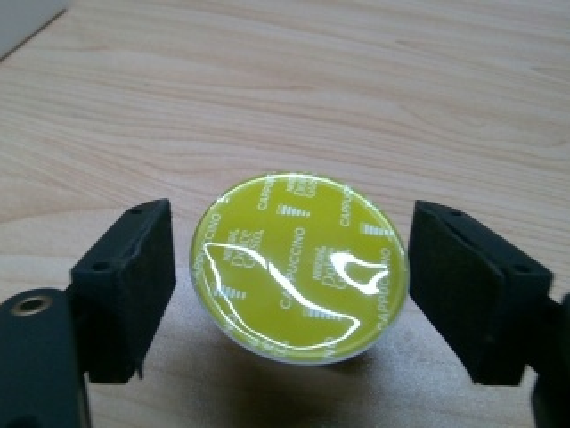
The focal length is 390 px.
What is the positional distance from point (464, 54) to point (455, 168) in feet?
0.32

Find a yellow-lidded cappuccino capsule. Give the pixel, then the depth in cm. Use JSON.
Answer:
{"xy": [298, 266], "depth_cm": 9.1}

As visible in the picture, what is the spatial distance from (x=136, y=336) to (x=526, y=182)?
0.553 feet

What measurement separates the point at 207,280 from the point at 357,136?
0.12 m

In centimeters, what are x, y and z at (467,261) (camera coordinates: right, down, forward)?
(3.5, 0.9, 7.8)

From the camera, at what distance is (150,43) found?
0.21m

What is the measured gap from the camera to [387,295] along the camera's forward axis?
0.09 metres

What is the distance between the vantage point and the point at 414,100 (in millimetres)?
199

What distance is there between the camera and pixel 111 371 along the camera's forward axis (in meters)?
0.07

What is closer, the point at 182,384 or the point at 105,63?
the point at 182,384

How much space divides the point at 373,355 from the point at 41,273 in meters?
0.11

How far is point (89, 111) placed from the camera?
172 mm

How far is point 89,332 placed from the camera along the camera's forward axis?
67mm

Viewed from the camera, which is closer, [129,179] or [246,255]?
[246,255]

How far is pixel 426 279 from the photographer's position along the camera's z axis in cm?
9.3

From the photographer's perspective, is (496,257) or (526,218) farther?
(526,218)

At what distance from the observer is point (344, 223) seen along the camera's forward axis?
0.10 metres

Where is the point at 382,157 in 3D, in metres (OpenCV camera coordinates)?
(0.042, -0.024, 0.172)
